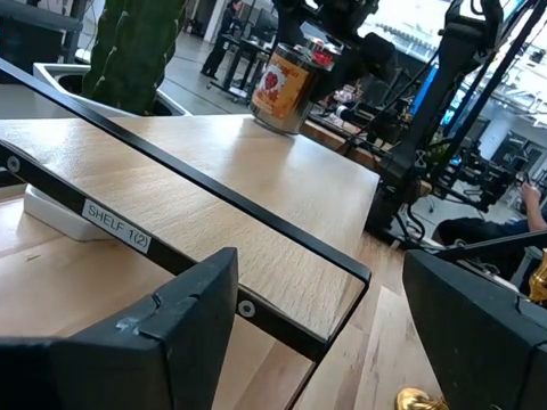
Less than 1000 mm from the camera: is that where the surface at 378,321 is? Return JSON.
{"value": true}
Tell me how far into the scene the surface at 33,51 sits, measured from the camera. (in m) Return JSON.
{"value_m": 2.279}
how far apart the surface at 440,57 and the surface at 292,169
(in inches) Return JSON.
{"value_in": 17.3}
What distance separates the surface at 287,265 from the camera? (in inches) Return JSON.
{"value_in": 7.3}
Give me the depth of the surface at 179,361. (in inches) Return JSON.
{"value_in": 2.5}
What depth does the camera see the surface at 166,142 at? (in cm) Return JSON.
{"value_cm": 27.8}
